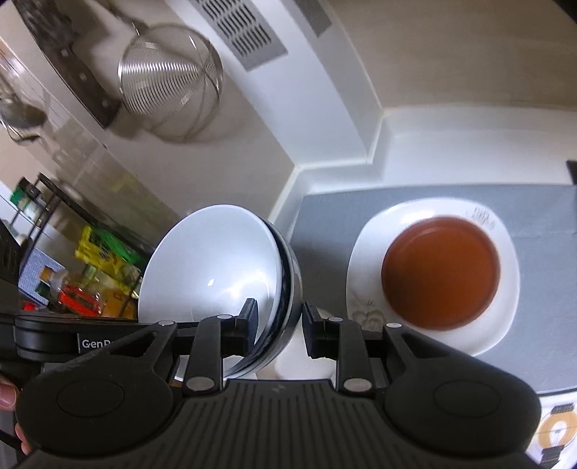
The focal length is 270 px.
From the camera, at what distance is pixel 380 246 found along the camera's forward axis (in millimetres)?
347

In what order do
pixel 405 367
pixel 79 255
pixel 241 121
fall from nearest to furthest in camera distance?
pixel 405 367 → pixel 241 121 → pixel 79 255

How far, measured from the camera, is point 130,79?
0.21 meters

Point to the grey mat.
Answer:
(541, 213)

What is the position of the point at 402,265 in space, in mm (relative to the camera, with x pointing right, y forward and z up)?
(159, 320, -31)

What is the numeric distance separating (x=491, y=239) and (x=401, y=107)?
30.9cm

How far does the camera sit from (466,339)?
22.8 cm

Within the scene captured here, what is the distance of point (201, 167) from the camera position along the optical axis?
0.34 meters

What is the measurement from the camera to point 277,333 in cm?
13.2

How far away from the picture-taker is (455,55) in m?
0.29

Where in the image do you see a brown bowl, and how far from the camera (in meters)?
(441, 274), 0.285 meters

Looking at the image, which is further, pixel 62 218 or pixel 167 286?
pixel 62 218

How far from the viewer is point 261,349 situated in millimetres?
129

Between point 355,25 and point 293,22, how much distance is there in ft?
0.51

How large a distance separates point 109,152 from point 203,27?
222mm

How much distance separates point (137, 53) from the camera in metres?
0.21

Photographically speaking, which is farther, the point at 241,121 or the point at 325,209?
the point at 325,209

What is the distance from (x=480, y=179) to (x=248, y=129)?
1.236 feet

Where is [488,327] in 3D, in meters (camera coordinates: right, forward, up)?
(0.230, 0.217, -0.095)
